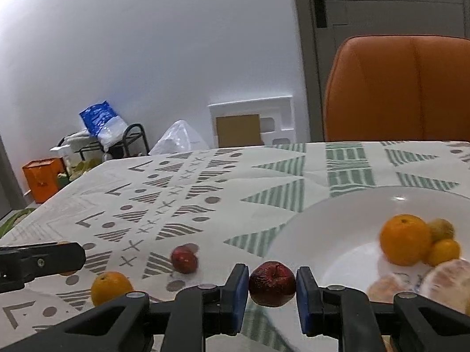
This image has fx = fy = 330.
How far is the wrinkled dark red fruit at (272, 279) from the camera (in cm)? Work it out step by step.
True size ≈ 1.9 cm
Edge pixels: (272, 261), (272, 307)
Apparent size = 307 - 261 = 46 px
Depth = focal length × true size / apparent size = 330 × 1.9 / 46 = 13.6 cm
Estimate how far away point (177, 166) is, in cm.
51.4
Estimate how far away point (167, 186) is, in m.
0.45
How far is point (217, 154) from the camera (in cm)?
53.4
